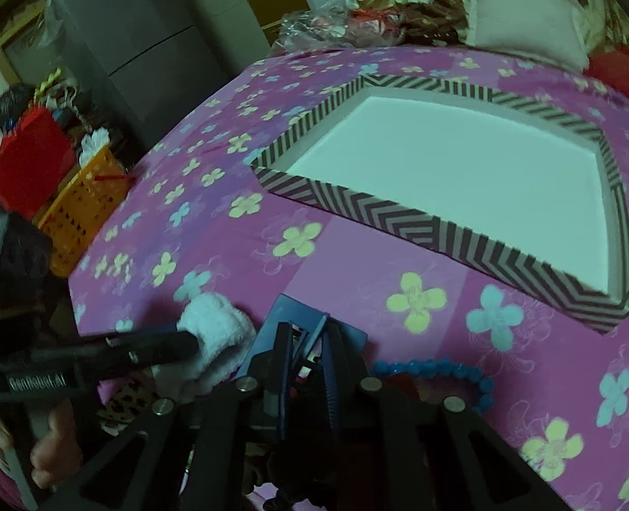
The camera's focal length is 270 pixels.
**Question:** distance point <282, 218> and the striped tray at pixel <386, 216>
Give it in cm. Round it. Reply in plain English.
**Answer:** Straight-line distance, point <282, 218> to the striped tray at pixel <386, 216>: 10 centimeters.

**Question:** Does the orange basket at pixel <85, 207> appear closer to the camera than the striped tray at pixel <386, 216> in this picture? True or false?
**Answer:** false

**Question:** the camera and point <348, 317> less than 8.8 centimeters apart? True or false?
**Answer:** false

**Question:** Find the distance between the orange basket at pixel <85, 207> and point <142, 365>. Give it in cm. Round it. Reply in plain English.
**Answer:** The orange basket at pixel <85, 207> and point <142, 365> are 47 centimeters apart.

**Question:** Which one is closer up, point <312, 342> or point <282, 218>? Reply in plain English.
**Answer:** Between point <312, 342> and point <282, 218>, the one more in the foreground is point <312, 342>.

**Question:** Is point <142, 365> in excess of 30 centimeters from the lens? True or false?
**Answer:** false

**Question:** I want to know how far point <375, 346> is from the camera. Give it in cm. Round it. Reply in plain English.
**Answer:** From the lens, point <375, 346> is about 15 centimeters away.

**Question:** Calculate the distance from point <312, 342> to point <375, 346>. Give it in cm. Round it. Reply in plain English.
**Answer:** Straight-line distance, point <312, 342> to point <375, 346>: 5 centimeters.

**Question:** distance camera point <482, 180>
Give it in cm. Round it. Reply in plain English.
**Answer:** The z-distance from the camera to point <482, 180> is 19 centimeters.

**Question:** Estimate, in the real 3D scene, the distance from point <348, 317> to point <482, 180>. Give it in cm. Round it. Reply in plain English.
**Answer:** The distance separating point <348, 317> and point <482, 180> is roughly 16 centimeters.

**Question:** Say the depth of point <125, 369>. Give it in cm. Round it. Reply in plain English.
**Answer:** Measured from the camera, point <125, 369> is 10 centimeters away.

